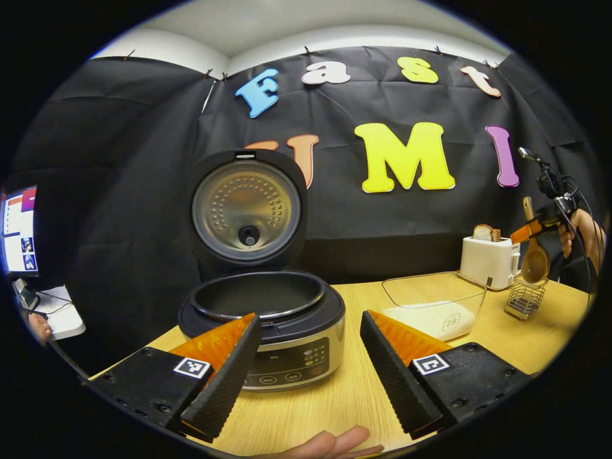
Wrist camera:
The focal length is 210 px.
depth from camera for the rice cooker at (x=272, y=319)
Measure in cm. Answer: The camera is 17.5 centimetres from the rice cooker at (x=272, y=319).
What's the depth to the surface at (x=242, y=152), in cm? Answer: About 28.0 centimetres from the camera.
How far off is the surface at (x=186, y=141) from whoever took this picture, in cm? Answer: Close to 72.0 centimetres.
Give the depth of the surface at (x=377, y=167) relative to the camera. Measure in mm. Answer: 592 millimetres or so.
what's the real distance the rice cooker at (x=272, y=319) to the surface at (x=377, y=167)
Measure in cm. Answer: Roughly 59.0 centimetres.
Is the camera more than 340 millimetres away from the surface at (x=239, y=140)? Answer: Yes
